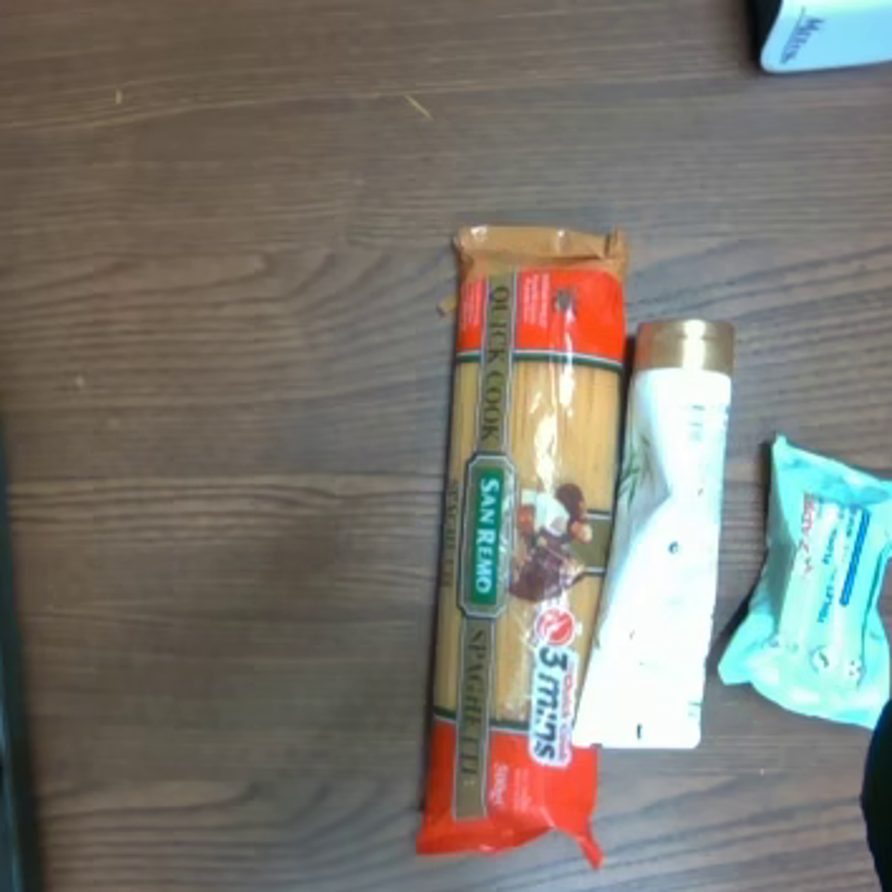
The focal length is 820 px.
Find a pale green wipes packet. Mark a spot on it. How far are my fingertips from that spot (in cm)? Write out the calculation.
Where the fingertips would meet: pixel (409, 745), depth ≈ 9.5 cm
Pale green wipes packet: pixel (810, 653), depth ≈ 39.5 cm
Ahead = object depth − fingertip depth = 39.5 − 9.5 = 30.0 cm
Right of the fingertips ≈ 19.1 cm
Down from the fingertips ≈ 6.3 cm
Straight-line distance = √(ahead² + right² + down²) = √(30.0² + 19.1² + 6.3²) = 36.1 cm
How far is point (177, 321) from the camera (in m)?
0.457
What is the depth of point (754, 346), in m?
0.438
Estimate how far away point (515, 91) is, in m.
0.457
